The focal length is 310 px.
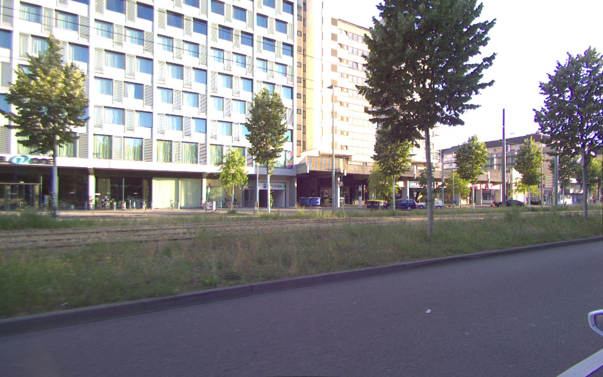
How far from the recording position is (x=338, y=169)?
4266 centimetres

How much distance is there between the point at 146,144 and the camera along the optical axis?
33.5 m

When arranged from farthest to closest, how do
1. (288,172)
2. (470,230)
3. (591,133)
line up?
(288,172) → (591,133) → (470,230)

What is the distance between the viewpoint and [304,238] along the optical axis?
8335 mm

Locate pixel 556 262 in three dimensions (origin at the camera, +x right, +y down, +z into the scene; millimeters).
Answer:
(5388, 1474, 6587)

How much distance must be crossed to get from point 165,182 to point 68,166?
86.0 feet

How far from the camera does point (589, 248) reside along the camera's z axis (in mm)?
8355

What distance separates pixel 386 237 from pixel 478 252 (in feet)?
7.17

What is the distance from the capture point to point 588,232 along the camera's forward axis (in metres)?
10.7

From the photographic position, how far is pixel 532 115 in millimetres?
14242

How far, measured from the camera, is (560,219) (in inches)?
533

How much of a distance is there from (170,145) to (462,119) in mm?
33320

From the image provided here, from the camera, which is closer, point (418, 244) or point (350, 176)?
point (418, 244)

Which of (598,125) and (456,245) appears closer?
(456,245)

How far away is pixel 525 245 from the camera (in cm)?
814

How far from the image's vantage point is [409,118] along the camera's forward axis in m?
8.69

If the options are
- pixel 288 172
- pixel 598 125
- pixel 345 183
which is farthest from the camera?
pixel 345 183

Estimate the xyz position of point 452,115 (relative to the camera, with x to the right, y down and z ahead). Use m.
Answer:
(3.79, -1.83, 7.87)

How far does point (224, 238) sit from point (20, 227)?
352 inches

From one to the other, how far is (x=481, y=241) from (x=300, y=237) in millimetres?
4774

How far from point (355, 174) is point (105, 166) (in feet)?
120

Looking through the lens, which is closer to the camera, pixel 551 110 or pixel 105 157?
pixel 551 110

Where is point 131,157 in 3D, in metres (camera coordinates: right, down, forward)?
(-18.34, -3.44, 32.99)
